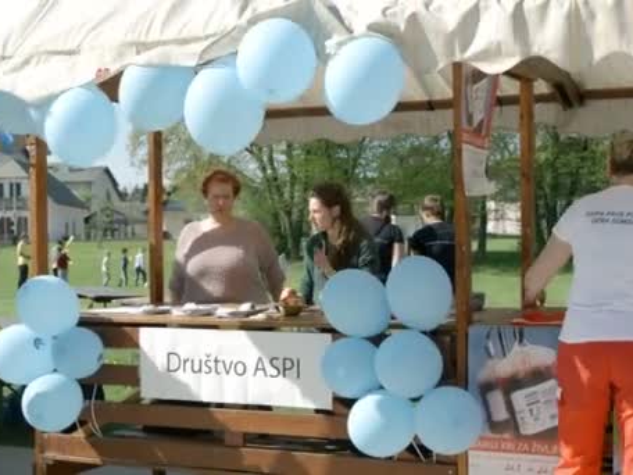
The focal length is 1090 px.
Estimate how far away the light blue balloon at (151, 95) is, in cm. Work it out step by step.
Edges: (118, 85), (189, 85)
True size ≈ 27.7 cm
Apparent size = 189 − 118 = 71 px
Depth = focal length × true size ÷ apparent size = 1090 × 27.7 ÷ 71 = 425.3 cm
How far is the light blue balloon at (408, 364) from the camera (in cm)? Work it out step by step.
Edges: (373, 364), (443, 364)
True size ≈ 26.9 cm
Apparent size = 443 − 373 = 70 px
Depth = focal length × true size ÷ apparent size = 1090 × 26.9 ÷ 70 = 418.9 cm
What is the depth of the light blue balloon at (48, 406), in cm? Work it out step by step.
Edges: (20, 401), (83, 401)
True size ≈ 28.5 cm
Apparent size = 83 − 20 = 63 px
Depth = focal length × true size ÷ apparent size = 1090 × 28.5 ÷ 63 = 493.1 cm
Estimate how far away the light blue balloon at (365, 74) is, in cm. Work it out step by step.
Edges: (365, 35), (365, 124)
True size ≈ 31.6 cm
Apparent size = 124 − 35 = 89 px
Depth = focal length × true size ÷ apparent size = 1090 × 31.6 ÷ 89 = 387.0 cm
